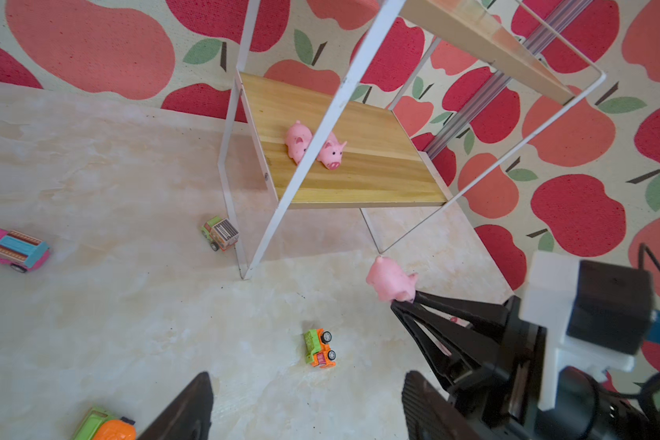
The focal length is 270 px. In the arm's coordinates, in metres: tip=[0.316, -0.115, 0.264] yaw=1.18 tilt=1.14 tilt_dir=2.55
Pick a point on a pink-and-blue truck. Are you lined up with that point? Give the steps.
Pink-and-blue truck: at (15, 249)
Going straight down, the gripper lands at: (210, 423)
Gap right in the image: about -0.214 m
Gap up in the image: about 0.127 m
Image right, in the arm's axes = (cos(yaw), sin(yaw)) = (cos(1.18), sin(1.18)) = (0.381, 0.925)
Image up, in the arm's axes = (-sin(yaw), cos(yaw)) = (-0.925, 0.381)
Move = gap right * image right + gap up * image up = -0.214 * (0.381, 0.925) + 0.127 * (-0.925, 0.381) = (-0.199, -0.150) m
Target = tip + move = (0.316, -0.115) + (-0.199, -0.150) = (0.117, -0.265) m
Length of the move = sqrt((-0.199)^2 + (-0.150)^2) = 0.249 m
Lined up (within 0.02 m)? 0.249 >= 0.02, so no
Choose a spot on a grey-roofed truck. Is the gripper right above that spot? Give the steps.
Grey-roofed truck: at (219, 234)
Going straight down, the gripper lands at: (210, 423)
Gap right in the image: about -0.033 m, after correcting for the viewing angle (in raw pixels, the point is right of the landing spot)
Gap up in the image: about 0.196 m
Image right, in the arm's axes = (cos(yaw), sin(yaw)) = (cos(1.18), sin(1.18)) = (0.381, 0.925)
Image up, in the arm's axes = (-sin(yaw), cos(yaw)) = (-0.925, 0.381)
Move = gap right * image right + gap up * image up = -0.033 * (0.381, 0.925) + 0.196 * (-0.925, 0.381) = (-0.194, 0.044) m
Target = tip + move = (0.316, -0.115) + (-0.194, 0.044) = (0.122, -0.071) m
Length of the move = sqrt((-0.194)^2 + 0.044^2) = 0.199 m
Lined up (within 0.02 m)? 0.199 >= 0.02, so no
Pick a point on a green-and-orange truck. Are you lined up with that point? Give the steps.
Green-and-orange truck: at (320, 348)
Going straight down, the gripper lands at: (210, 423)
Gap right in the image: about 0.120 m
Gap up in the image: about 0.076 m
Image right, in the arm's axes = (cos(yaw), sin(yaw)) = (cos(1.18), sin(1.18)) = (0.381, 0.925)
Image up, in the arm's axes = (-sin(yaw), cos(yaw)) = (-0.925, 0.381)
Move = gap right * image right + gap up * image up = 0.120 * (0.381, 0.925) + 0.076 * (-0.925, 0.381) = (-0.025, 0.140) m
Target = tip + move = (0.316, -0.115) + (-0.025, 0.140) = (0.291, 0.025) m
Length of the move = sqrt((-0.025)^2 + 0.140^2) = 0.142 m
Lined up (within 0.02 m)? 0.142 >= 0.02, so no
